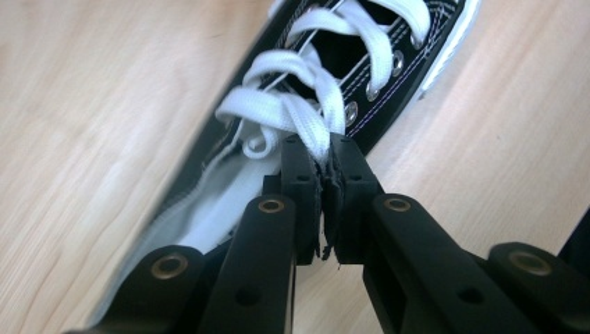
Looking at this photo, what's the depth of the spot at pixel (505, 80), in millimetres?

186 millimetres

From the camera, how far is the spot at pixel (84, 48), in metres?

0.184 metres

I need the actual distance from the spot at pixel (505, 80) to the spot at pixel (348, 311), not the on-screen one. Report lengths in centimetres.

17.4 centimetres

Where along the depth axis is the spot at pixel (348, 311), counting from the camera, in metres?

0.190 metres

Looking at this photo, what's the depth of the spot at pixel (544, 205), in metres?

0.188 metres

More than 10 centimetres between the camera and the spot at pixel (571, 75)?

yep

